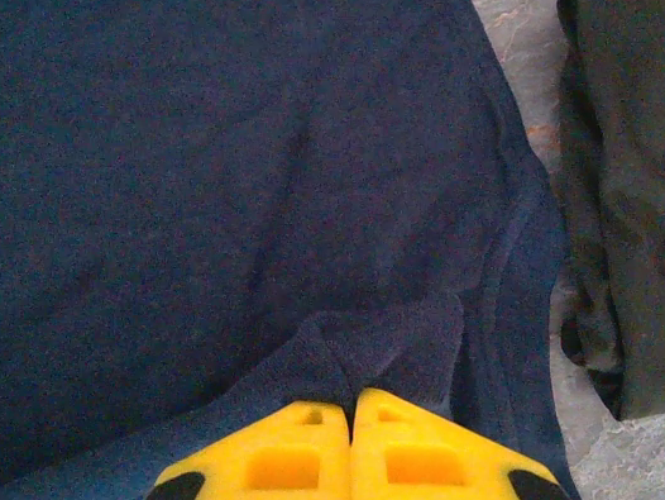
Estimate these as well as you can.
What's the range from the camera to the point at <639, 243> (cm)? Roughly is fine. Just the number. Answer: 17
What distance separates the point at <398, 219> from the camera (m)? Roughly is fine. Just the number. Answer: 0.20
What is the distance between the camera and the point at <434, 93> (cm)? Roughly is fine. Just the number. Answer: 20
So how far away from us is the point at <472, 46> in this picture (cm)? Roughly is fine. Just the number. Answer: 20
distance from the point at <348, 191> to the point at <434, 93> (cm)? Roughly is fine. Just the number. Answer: 5
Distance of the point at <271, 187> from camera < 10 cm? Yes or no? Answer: No
